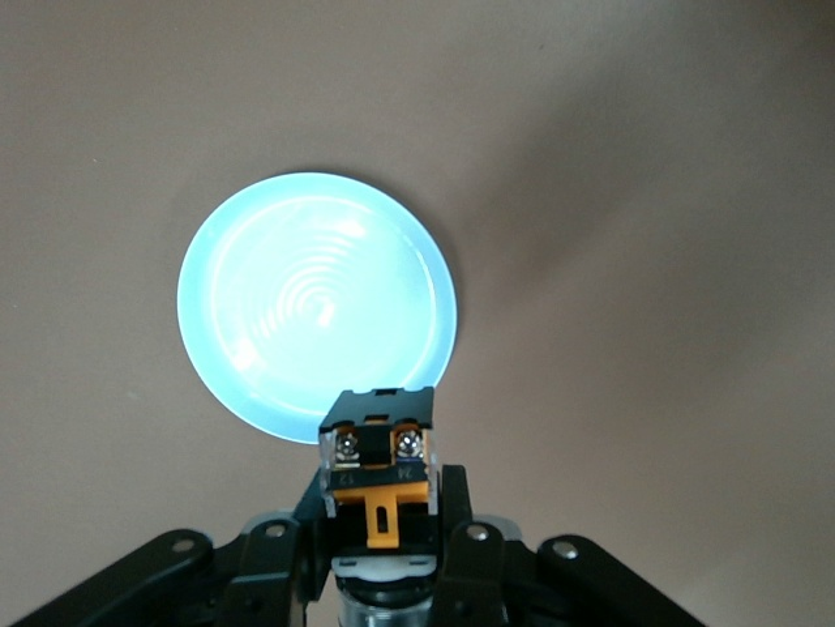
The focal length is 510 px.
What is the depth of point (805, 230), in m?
0.33
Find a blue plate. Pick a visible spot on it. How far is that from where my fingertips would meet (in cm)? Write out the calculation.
Where the fingertips would meet: pixel (389, 510), depth ≈ 16.4 cm
Blue plate: pixel (318, 311), depth ≈ 34.7 cm
Ahead = object depth - fingertip depth = 34.7 - 16.4 = 18.3 cm
Right of the fingertips ≈ -6.0 cm
Down from the fingertips ≈ -6.7 cm
Distance = sqrt(ahead^2 + right^2 + down^2) = sqrt(18.3^2 + (-6.0)^2 + (-6.7)^2) = 20.4 cm
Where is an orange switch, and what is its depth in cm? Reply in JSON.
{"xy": [379, 459], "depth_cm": 12.8}
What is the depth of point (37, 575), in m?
0.41
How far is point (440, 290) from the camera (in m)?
0.34
